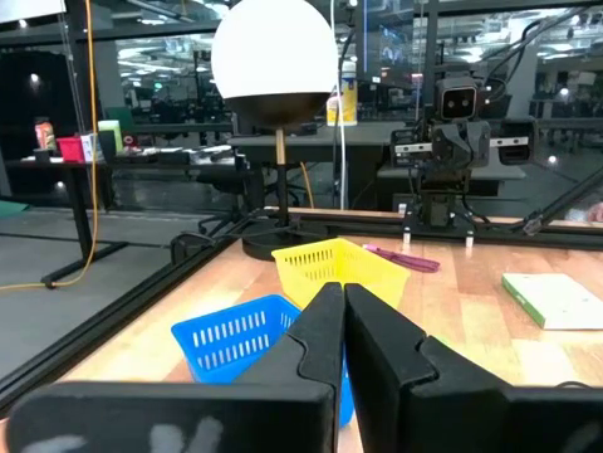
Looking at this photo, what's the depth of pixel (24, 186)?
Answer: The depth is 4.73 metres.
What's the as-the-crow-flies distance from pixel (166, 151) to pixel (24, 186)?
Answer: approx 3.41 metres
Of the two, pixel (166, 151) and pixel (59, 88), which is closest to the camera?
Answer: Pixel (166, 151), it seems.
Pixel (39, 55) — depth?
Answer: Around 4.20 metres.
